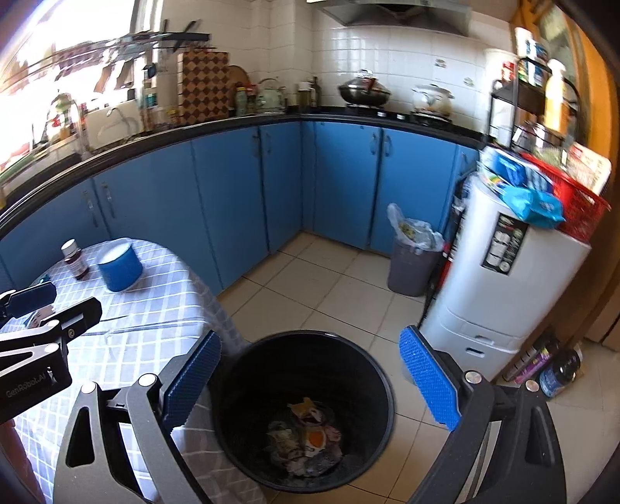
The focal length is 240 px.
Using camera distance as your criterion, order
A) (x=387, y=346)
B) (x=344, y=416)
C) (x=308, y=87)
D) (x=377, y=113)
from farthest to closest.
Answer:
(x=308, y=87), (x=377, y=113), (x=387, y=346), (x=344, y=416)

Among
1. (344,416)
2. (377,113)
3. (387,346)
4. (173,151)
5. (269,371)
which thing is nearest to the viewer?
(269,371)

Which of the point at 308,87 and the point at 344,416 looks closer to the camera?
the point at 344,416

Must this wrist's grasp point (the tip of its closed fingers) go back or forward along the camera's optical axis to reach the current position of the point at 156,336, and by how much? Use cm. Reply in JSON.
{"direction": "forward", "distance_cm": 9.9}

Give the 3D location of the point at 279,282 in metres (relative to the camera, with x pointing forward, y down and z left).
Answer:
(1.223, 0.094, 0.155)

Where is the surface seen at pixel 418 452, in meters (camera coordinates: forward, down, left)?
(0.536, 0.619, -0.356)

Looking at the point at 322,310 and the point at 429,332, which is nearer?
the point at 429,332

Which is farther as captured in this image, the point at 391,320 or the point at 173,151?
the point at 391,320

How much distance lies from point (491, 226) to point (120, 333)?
660 mm

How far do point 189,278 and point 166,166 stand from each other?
555 millimetres

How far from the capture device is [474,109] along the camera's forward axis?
3.333ft

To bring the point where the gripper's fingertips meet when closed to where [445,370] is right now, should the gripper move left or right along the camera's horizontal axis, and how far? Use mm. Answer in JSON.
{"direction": "right", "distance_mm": 50}

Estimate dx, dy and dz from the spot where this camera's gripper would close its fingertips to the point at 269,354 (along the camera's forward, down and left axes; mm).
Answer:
(199, 97, 60)

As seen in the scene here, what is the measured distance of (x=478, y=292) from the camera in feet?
1.56

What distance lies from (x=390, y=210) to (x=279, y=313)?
2.242ft

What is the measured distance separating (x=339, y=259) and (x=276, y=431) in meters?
1.08

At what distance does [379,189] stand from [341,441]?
1128 millimetres

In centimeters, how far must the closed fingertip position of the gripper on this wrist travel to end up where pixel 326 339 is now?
20.6

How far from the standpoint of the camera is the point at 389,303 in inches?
43.48

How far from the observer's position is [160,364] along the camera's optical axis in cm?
20.0

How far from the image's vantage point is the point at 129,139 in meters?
0.75

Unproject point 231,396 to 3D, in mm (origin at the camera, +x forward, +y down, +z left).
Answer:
(291, 190, 113)

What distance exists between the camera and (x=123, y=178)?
1.682ft

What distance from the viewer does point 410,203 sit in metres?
1.12

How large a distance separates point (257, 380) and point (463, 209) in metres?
0.70

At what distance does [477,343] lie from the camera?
1.762 ft

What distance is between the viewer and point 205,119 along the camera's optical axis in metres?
1.03
